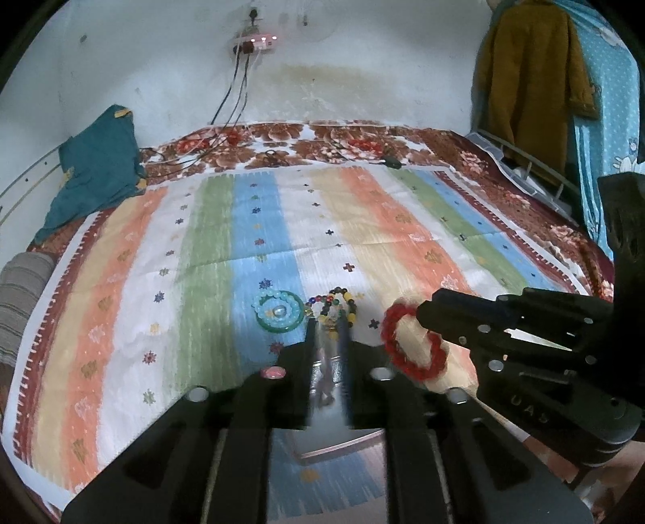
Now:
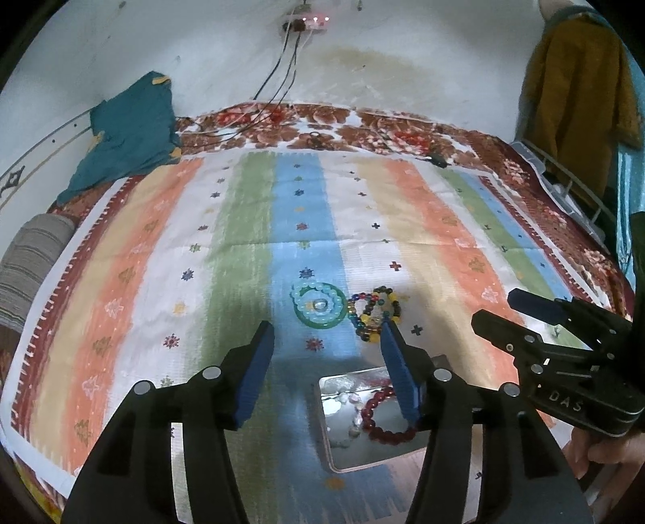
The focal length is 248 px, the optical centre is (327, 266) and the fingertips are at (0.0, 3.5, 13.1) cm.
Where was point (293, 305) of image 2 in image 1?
[255, 314]
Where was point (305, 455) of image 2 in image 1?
[278, 451]
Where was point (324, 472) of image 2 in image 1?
[298, 466]
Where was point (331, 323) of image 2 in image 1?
[291, 327]
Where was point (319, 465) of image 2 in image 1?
[292, 460]
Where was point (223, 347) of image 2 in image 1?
[195, 358]
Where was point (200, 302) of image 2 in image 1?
[172, 320]
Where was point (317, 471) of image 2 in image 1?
[291, 466]
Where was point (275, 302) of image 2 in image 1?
[238, 314]
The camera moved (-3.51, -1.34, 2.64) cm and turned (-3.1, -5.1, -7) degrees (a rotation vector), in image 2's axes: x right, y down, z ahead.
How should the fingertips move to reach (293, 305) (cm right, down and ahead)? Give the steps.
Match in image 1: (255, 314)
Lens distortion: too large to triangulate
Estimated depth: about 33.3 cm
Right of the camera = (x - centre x) * depth / focal length = (293 - 327) * 33.3 / 248 = -4.6 cm
Down from the camera = (y - centre y) * depth / focal length = (305 - 266) * 33.3 / 248 = 5.2 cm
Offset = (right, down, depth) - fingertips = (-4.6, 5.2, 33.3) - (0.0, 3.5, 13.1) = (-4.6, 1.7, 20.2) cm
Would closing now pinch that exact spot? no
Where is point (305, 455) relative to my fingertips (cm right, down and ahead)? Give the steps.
Match in image 1: (278, 451)
Lens distortion: too large to triangulate
Estimated depth: about 19.9 cm
Right of the camera: about -2.2 cm
Down from the camera: about 19.3 cm
Offset = (right, down, depth) - fingertips = (-2.2, 19.3, 19.9) - (0.0, 3.5, 13.1) = (-2.2, 15.8, 6.8) cm
Would closing now pinch that exact spot? no
